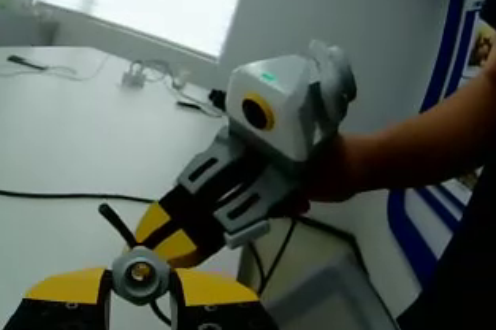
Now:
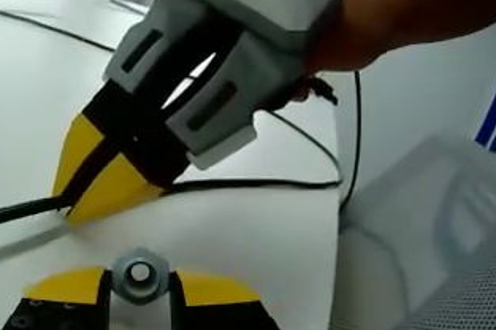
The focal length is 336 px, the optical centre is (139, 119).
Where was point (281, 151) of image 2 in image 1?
hidden
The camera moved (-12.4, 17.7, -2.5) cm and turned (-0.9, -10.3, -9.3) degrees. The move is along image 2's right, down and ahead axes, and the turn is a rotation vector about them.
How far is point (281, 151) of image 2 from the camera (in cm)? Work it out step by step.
In image 1: hidden, so can't triangulate
Estimated depth ≈ 43.1 cm
